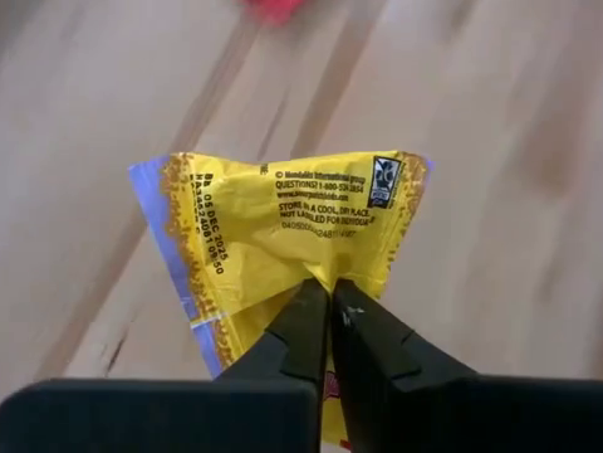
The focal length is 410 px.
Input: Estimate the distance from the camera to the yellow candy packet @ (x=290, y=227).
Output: Approx. 9.8 centimetres.
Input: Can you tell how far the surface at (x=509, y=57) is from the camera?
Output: Approx. 21.8 centimetres.
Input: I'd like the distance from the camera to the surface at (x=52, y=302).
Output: Approx. 13.6 centimetres.
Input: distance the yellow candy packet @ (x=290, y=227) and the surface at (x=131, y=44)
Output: Approx. 10.9 centimetres.
